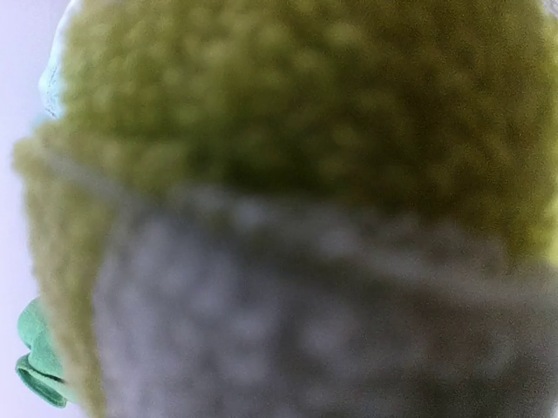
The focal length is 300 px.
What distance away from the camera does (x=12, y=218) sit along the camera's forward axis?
25.0cm

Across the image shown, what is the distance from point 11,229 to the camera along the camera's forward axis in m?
0.249

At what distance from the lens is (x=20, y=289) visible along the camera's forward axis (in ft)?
0.821

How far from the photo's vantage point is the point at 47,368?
15.5 cm

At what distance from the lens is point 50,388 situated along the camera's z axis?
0.563ft
